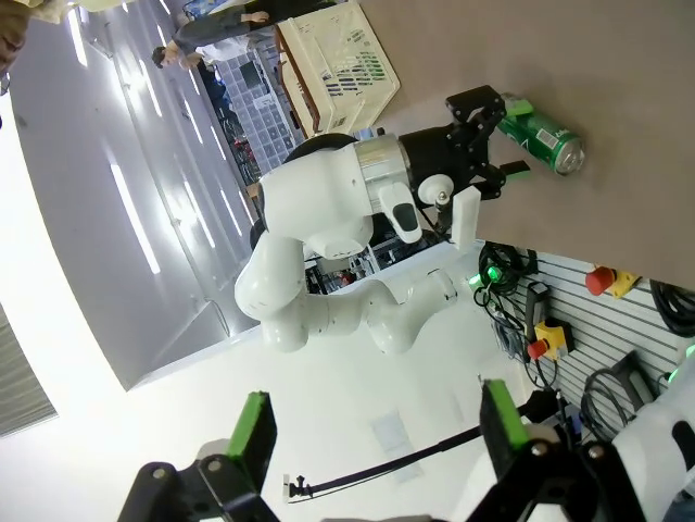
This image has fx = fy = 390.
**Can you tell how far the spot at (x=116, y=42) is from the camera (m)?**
3.56 m

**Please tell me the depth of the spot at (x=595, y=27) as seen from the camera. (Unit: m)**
0.27 m

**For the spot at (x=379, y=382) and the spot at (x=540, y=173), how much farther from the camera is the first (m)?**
1.70 m

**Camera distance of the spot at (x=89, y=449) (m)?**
2.03 m

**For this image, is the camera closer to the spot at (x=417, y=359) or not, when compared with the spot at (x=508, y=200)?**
No

